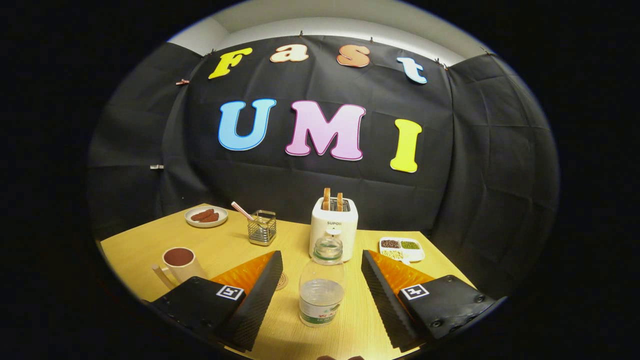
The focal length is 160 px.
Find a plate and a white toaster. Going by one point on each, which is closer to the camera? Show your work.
Plate: at (196, 210), depth ≈ 58.9 cm
White toaster: at (327, 219), depth ≈ 37.7 cm
Compare the depths: 37.7 < 58.9
Answer: white toaster
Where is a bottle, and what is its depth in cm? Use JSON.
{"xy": [323, 271], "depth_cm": 14.2}
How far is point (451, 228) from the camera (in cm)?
67.3
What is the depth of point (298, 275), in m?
0.320
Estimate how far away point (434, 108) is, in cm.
67.1
